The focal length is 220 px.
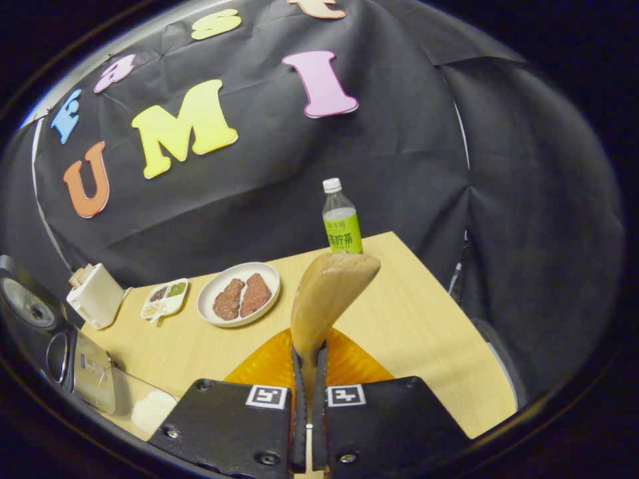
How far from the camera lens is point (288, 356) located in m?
0.098

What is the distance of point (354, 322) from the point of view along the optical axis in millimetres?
319

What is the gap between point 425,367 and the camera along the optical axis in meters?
0.210

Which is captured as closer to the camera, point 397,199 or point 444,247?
point 397,199

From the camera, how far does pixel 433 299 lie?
12.48 inches

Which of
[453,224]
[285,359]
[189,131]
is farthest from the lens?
[453,224]

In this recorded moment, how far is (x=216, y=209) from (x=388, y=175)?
552 mm

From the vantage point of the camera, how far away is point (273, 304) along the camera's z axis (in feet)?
1.312

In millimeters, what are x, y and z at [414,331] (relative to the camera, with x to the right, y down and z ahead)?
(147, 156, 272)

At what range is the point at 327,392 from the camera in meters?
0.060

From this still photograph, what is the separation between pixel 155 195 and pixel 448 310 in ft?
2.787

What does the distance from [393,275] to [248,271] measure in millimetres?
337

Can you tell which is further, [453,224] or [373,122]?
[453,224]

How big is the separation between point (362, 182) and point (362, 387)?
0.638m

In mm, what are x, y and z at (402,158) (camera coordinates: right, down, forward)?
(269, -293, 602)

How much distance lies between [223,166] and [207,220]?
0.201 m

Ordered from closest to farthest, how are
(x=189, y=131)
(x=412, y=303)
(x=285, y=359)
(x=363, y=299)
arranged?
(x=285, y=359), (x=412, y=303), (x=363, y=299), (x=189, y=131)

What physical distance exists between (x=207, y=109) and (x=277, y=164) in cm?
32.1

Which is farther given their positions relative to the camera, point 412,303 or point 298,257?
point 298,257

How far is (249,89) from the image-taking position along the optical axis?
0.463 meters

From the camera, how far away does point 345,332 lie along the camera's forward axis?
1.000 feet

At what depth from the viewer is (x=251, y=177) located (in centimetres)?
58.3

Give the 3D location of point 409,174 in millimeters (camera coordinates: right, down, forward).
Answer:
(297, -240, 624)
